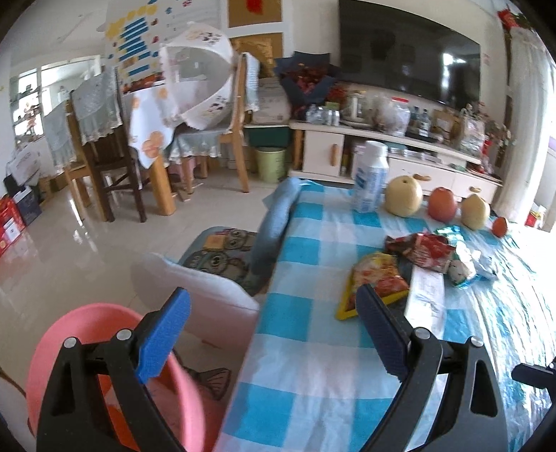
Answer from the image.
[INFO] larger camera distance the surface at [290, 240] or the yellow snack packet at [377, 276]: the surface at [290, 240]
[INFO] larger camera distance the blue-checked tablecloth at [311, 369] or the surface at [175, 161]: the surface at [175, 161]
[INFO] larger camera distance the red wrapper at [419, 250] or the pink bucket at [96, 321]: the red wrapper
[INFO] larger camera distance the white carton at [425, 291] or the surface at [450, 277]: the surface at [450, 277]
